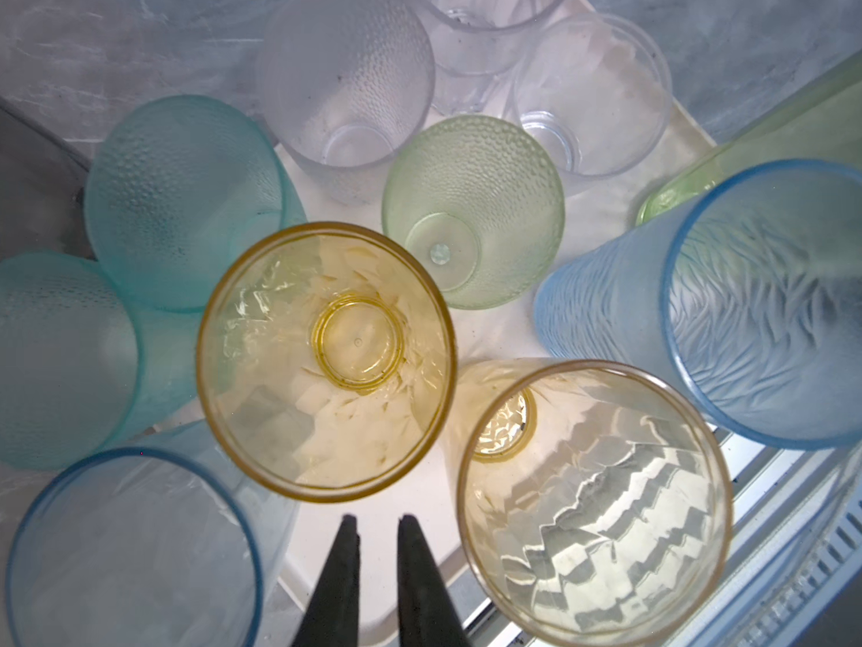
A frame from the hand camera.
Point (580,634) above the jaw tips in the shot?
no

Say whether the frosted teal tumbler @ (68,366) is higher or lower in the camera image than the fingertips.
higher

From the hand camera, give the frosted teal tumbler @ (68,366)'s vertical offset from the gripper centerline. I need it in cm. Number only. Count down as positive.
-0.4

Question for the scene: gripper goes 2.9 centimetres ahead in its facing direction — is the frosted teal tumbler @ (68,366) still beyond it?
yes

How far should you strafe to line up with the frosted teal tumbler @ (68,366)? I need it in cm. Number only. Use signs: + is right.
-12.0

